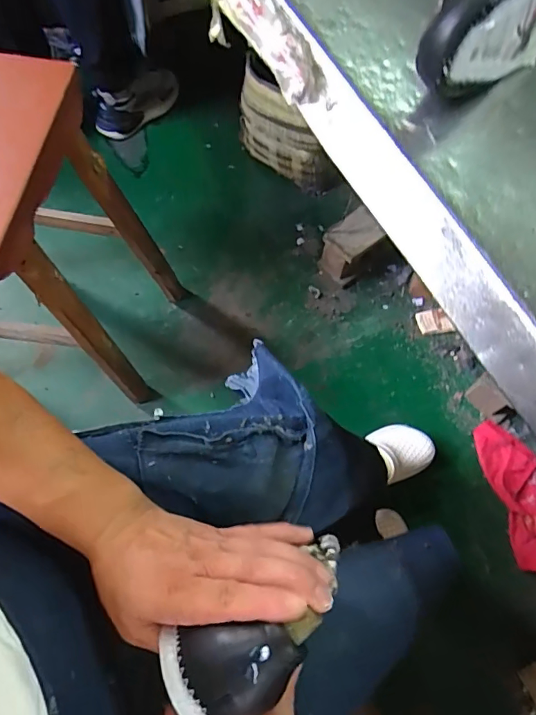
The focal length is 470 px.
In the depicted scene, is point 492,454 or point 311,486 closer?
point 311,486

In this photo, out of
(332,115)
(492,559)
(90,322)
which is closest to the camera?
(332,115)

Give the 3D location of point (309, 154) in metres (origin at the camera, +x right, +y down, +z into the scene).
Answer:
(0.103, -0.505, 1.242)

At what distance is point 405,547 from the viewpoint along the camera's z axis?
1.555 ft

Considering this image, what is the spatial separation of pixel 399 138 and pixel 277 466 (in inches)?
12.55

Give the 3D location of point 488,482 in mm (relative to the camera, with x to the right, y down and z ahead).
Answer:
(476, 273, 1005)

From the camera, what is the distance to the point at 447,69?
0.40m

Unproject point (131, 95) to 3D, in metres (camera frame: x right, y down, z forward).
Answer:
(-0.359, -0.684, 1.309)

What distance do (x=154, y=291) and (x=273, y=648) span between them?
105.2 cm

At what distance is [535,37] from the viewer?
1.548ft

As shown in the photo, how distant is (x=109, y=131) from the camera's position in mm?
1358

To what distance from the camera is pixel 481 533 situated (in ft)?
3.14

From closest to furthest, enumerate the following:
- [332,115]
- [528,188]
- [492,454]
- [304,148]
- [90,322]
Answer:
[528,188]
[332,115]
[90,322]
[492,454]
[304,148]

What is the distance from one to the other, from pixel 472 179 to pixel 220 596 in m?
0.38

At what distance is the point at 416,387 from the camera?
110.3cm

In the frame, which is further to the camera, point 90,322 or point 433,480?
point 433,480

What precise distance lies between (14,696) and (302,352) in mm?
948

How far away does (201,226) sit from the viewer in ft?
4.39

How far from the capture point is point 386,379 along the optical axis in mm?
1114

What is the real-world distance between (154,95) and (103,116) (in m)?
0.16

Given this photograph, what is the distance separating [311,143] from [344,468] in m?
0.96

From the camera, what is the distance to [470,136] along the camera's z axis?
0.44m

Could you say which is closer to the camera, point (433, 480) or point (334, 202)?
point (433, 480)
